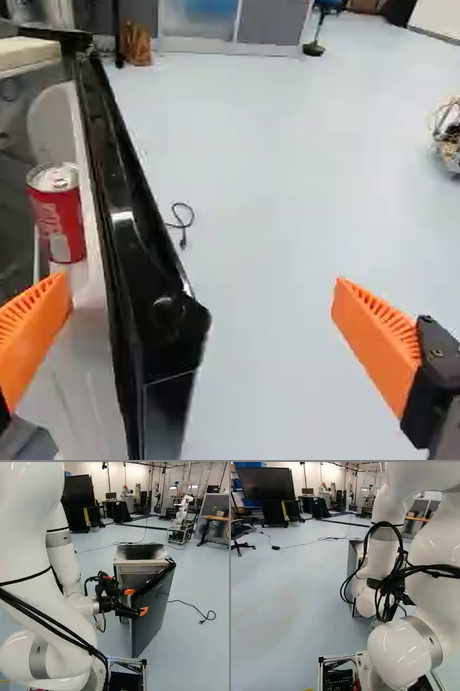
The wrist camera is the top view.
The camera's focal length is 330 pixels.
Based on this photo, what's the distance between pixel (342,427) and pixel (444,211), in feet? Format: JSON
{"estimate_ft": 4.5}
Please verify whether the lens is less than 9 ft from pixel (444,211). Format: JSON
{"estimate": true}
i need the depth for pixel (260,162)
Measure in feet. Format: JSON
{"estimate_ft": 6.3}
